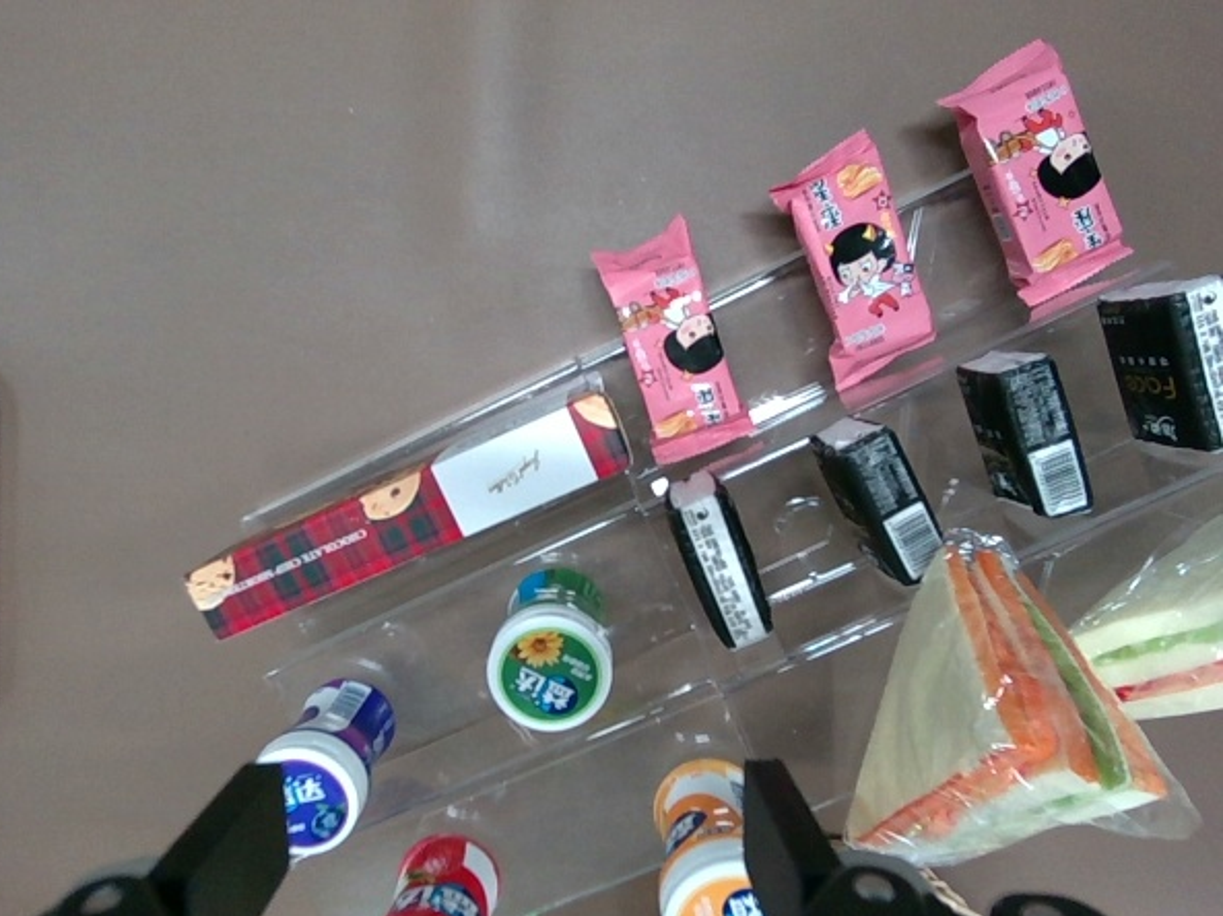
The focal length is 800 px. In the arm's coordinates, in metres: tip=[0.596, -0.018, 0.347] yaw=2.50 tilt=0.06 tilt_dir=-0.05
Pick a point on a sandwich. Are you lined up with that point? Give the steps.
Sandwich: at (1166, 646)
Spot straight below the gripper: (587, 494)
Offset right in the image ≈ 0.240 m
Offset up in the image ≈ -0.040 m
Image right, in the arm's axes = (cos(yaw), sin(yaw)) = (cos(2.50), sin(2.50)) = (-0.801, 0.598)
Image up, in the arm's axes = (-sin(yaw), cos(yaw)) = (-0.598, -0.801)
Move = offset right × image right + offset up × image up = 0.240 × (-0.801, 0.598) + (-0.040) × (-0.598, -0.801) = (-0.168, 0.176) m
Target = tip + move = (0.596, -0.018) + (-0.168, 0.176) = (0.428, 0.158) m
Distance to move = √((-0.168)² + 0.176²) = 0.243 m
Lined up (within 0.02 m)? 0.243 ≥ 0.02, so no
